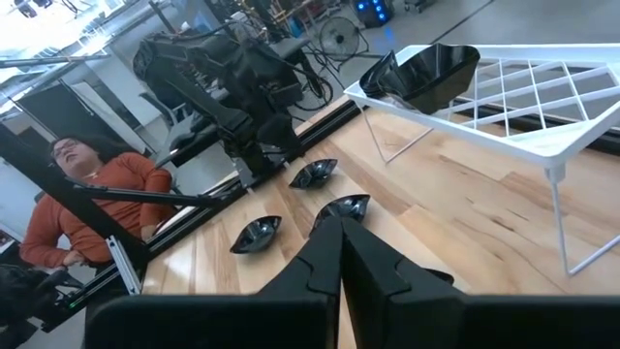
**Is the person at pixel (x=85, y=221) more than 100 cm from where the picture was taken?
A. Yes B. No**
B. No

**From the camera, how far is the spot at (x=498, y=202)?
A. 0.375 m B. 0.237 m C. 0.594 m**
A. 0.375 m

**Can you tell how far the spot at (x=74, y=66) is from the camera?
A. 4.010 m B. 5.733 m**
A. 4.010 m

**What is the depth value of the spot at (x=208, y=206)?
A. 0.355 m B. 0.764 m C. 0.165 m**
B. 0.764 m

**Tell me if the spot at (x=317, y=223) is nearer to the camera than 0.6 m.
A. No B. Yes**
B. Yes

